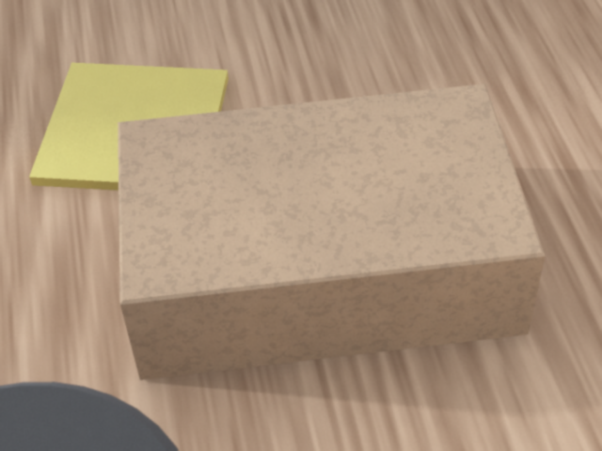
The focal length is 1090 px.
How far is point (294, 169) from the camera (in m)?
0.32
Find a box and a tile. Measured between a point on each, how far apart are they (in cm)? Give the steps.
Box: at (322, 231), depth ~ 30.1 cm
Tile: at (107, 101), depth ~ 38.9 cm
Difference in the image plane ~ 8.7 cm
Depth difference = 38.9 - 30.1 = 8.8 cm
Total distance = sqrt(difference in the image plane**2 + depth difference**2) = sqrt(8.7**2 + 8.8**2) = 12.4 cm
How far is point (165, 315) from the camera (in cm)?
29.4
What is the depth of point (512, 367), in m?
0.32
